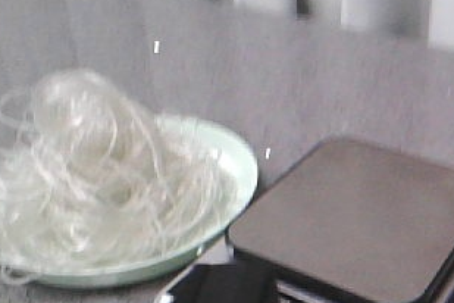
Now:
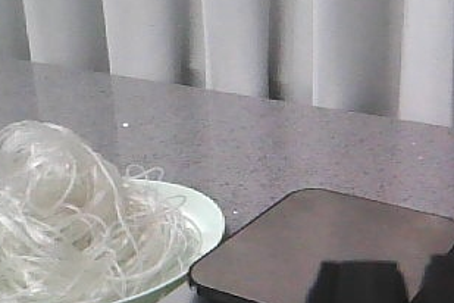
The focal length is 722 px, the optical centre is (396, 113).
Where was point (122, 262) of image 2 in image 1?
[162, 216]
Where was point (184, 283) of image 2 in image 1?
[221, 239]
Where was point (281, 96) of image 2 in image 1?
[310, 9]
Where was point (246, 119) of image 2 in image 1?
[275, 42]
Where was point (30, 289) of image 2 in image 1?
[77, 245]
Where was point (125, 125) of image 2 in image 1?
[156, 48]
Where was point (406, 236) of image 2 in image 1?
[434, 196]
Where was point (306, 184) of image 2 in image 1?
[336, 121]
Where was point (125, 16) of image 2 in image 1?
out of view
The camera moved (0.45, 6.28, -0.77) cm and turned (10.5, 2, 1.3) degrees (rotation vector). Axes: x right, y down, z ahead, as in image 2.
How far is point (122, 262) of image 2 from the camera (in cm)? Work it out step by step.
In image 1: (162, 216)
Lens distortion: small
With the camera's turn undone = (162, 216) rotated by (-10.5, -2, -1.3) degrees = (126, 364)
Parallax in y = 364 − 262 = 102 px
Pixels from centre = 364 − 113 = 251 px
Depth = (focal length × move down − pixels from centre × move ahead) ÷ parallax = (722 × 6.28 − 251 × (-0.77)) ÷ 102 = (4534.16 − (-193.27)) ÷ 102 = 4727.43 ÷ 102 = 46.3 cm
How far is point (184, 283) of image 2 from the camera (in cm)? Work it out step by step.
In image 1: (221, 239)
Lens distortion: small
With the camera's turn undone = (221, 239) rotated by (-10.5, -2, -1.3) degrees = (189, 388)
Parallax in y = 388 − 283 = 105 px
Pixels from centre = 388 − 113 = 275 px
Depth = (focal length × move down − pixels from centre × move ahead) ÷ parallax = (722 × 6.28 − 275 × (-0.77)) ÷ 105 = (4534.16 − (-211.75)) ÷ 105 = 4745.91 ÷ 105 = 45.2 cm
